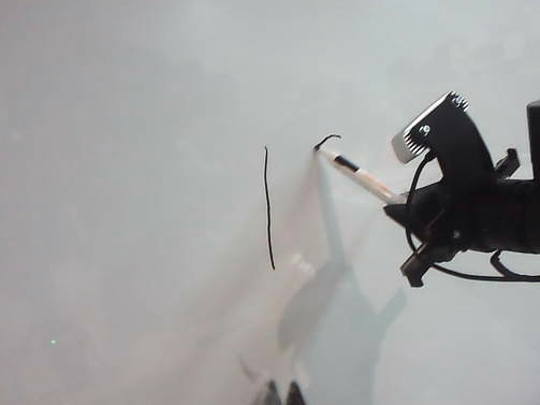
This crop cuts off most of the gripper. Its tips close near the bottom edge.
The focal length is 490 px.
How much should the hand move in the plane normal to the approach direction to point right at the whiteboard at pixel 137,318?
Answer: Go 16.9 cm to the left and 23.4 cm down.
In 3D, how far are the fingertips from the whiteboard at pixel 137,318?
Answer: 40.3 cm away.
